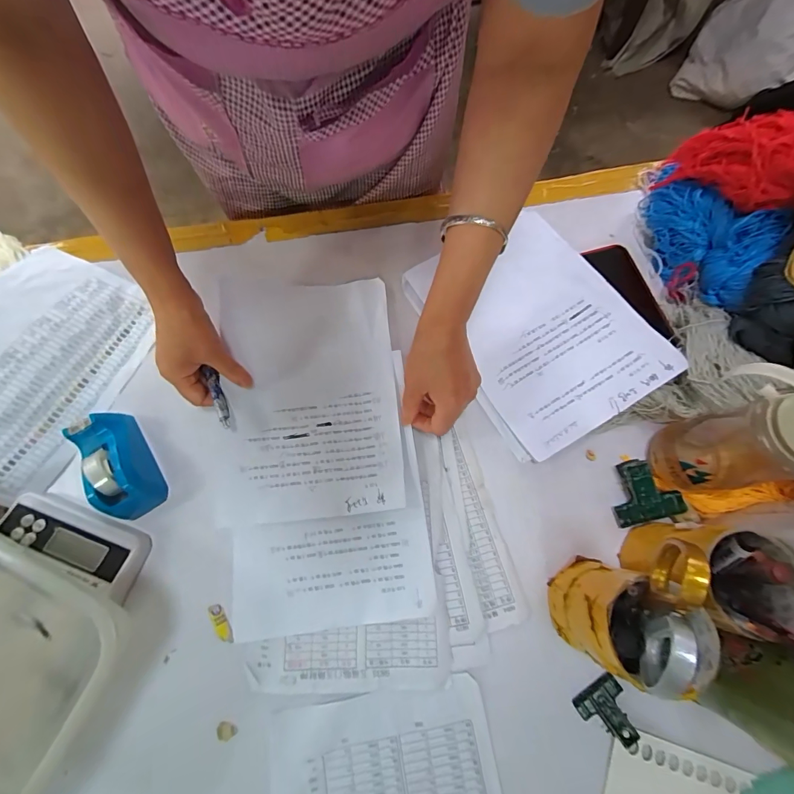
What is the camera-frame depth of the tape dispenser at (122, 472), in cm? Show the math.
Edges: (90, 414), (139, 517)
Actual size across the view ≈ 12.4 cm
Size in pixels = √((139 - 90)² + (517 - 414)²) = 114 px
Focal length ≈ 380 px
Depth = focal length · actual size / size in pixels = 380 · 12.4 / 114 = 41.3 cm
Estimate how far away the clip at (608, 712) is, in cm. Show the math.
Edges: (585, 687), (636, 752)
Actual size across the view ≈ 7.8 cm
Size in pixels = √((636 - 585)² + (752 - 687)²) = 83 px
Depth = focal length · actual size / size in pixels = 380 · 7.8 / 83 = 35.7 cm
